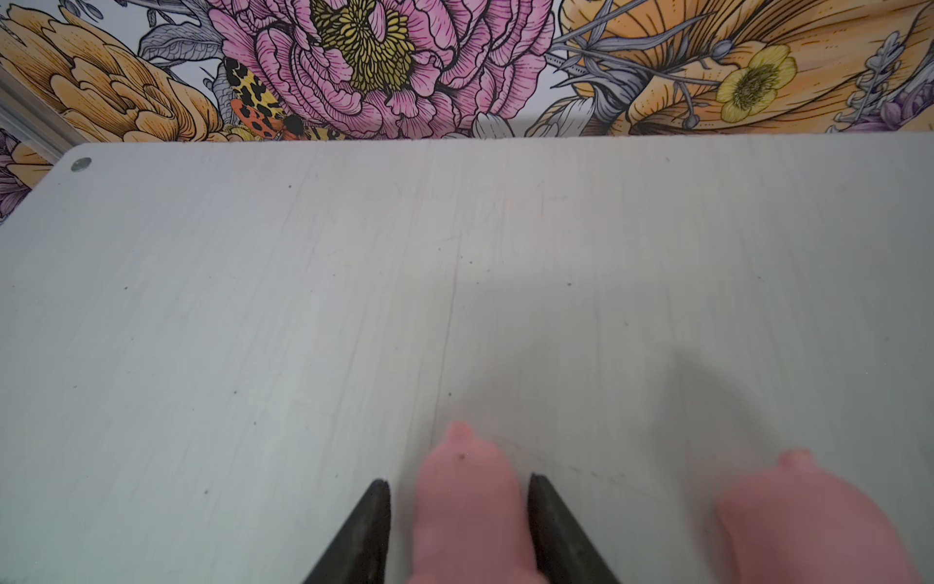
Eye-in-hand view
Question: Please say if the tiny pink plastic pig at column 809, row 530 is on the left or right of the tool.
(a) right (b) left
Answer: a

